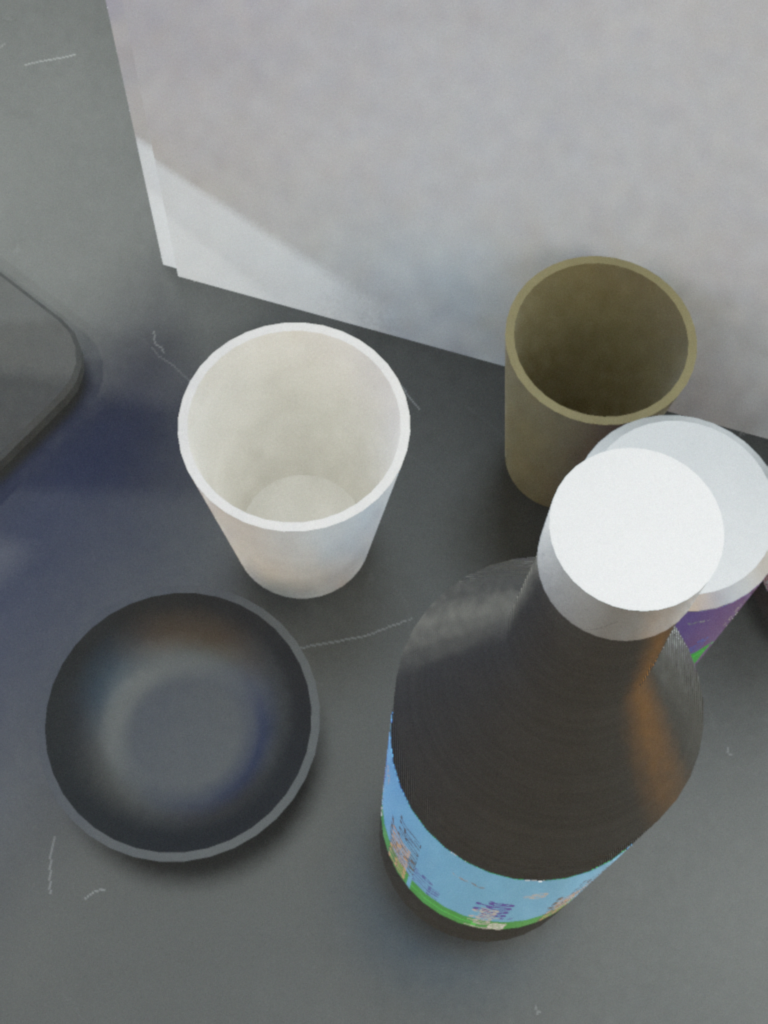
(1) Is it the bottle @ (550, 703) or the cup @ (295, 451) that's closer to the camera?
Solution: the bottle
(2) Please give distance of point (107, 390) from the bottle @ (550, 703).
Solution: about 33.8 cm
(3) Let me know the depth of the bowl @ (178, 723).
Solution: about 53.3 cm
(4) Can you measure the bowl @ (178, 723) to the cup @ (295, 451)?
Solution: about 11.3 cm
